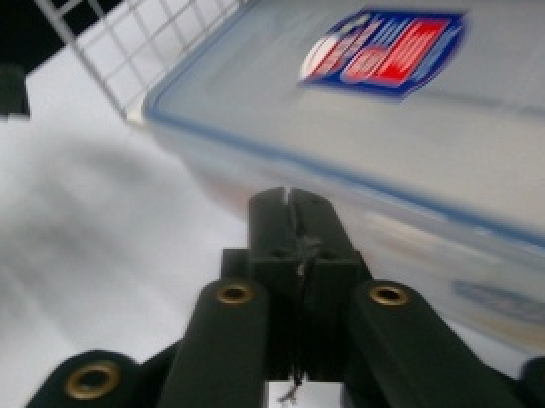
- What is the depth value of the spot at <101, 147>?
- 339 mm, roughly.
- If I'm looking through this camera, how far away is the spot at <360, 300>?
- 72 mm from the camera.
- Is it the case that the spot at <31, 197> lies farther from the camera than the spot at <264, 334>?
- Yep.
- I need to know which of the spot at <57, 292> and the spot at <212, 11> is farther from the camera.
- It's the spot at <212, 11>.
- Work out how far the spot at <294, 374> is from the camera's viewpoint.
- Somewhere near 85 mm.
